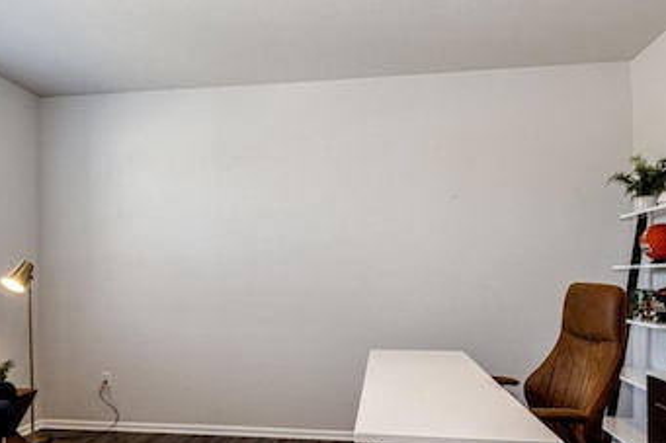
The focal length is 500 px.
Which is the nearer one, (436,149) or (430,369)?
(430,369)

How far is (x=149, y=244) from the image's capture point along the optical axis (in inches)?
157

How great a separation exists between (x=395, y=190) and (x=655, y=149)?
1.67m

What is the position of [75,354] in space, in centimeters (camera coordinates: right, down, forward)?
(-214, 111, 392)

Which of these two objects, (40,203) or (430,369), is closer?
(430,369)

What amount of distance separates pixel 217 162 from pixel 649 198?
2.98 m

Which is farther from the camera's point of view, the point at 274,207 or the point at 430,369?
the point at 274,207

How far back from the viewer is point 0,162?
147 inches

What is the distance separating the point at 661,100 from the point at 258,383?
333cm

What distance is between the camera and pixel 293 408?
3720 mm

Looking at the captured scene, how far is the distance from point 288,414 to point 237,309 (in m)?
0.91

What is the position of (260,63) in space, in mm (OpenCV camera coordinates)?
(-522, -1077, 3629)

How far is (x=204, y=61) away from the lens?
358 centimetres

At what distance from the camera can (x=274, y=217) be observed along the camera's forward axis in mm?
3917

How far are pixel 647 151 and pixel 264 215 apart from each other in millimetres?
2667

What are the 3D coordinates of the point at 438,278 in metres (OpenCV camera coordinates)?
(0.77, 0.44, 3.75)

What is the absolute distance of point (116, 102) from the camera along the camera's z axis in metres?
4.14

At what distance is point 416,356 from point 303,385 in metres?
1.24

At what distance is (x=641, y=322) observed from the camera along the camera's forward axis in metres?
2.95

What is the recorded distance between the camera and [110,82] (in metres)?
3.92

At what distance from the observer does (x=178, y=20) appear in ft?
9.90
